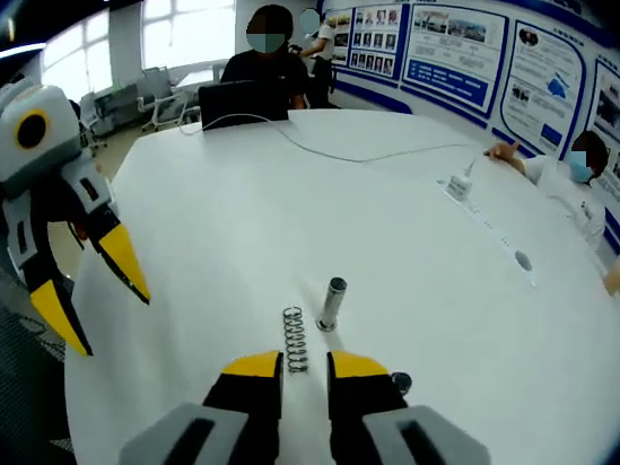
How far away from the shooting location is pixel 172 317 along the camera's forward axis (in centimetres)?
17.3

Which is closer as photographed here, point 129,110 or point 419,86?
point 419,86

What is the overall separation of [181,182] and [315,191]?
214 mm

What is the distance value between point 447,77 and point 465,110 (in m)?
0.39

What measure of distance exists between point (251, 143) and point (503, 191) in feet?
1.98

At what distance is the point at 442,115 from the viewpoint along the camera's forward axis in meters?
1.95

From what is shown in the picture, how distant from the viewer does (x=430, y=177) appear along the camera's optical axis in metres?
0.41

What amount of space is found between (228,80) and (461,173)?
3.246ft

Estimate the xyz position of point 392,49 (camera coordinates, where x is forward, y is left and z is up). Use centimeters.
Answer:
(213.6, -101.3, 225.3)

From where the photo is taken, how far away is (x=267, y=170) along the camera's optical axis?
36.7cm

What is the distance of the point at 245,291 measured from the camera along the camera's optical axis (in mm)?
203

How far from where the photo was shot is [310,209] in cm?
29.8

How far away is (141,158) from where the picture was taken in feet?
1.33

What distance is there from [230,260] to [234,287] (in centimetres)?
3.4

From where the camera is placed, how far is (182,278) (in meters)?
0.20

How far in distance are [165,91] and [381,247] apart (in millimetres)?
2461

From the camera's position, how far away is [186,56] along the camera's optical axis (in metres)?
2.96

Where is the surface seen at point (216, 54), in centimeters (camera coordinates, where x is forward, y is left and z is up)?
(318.7, 168.0, 326.9)

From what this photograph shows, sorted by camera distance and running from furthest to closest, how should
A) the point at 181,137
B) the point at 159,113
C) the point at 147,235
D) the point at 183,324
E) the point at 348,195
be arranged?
the point at 159,113
the point at 181,137
the point at 348,195
the point at 147,235
the point at 183,324

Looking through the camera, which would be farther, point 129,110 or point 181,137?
point 129,110

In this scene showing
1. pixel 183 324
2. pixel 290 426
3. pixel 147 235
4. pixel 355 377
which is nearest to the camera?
pixel 355 377

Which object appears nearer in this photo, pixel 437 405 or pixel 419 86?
pixel 437 405

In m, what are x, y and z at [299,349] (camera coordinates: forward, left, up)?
(0.167, 0.008, -0.090)
